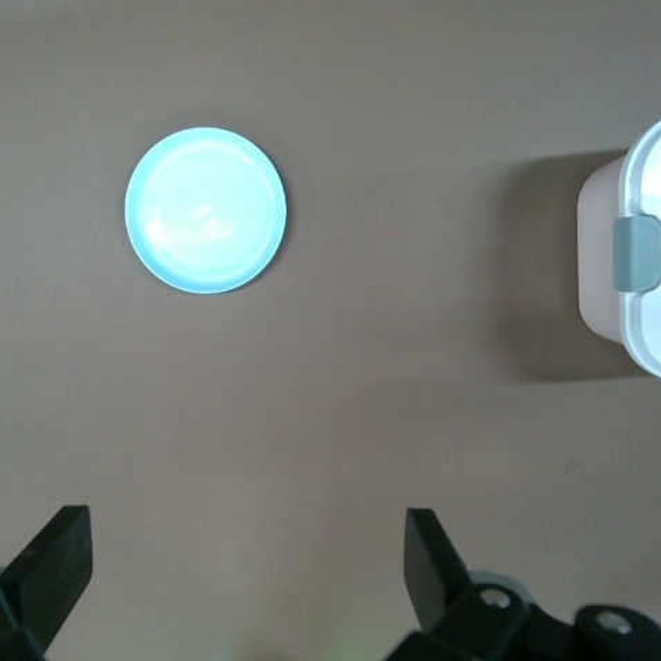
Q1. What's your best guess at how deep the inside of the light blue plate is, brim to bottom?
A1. 1.2 cm

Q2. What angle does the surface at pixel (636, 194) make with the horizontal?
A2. 29 deg

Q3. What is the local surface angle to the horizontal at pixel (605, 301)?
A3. 82 deg

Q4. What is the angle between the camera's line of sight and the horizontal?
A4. 83 deg

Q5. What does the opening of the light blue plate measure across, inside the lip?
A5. 16.9 cm

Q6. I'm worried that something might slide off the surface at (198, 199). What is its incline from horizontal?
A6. 1 deg

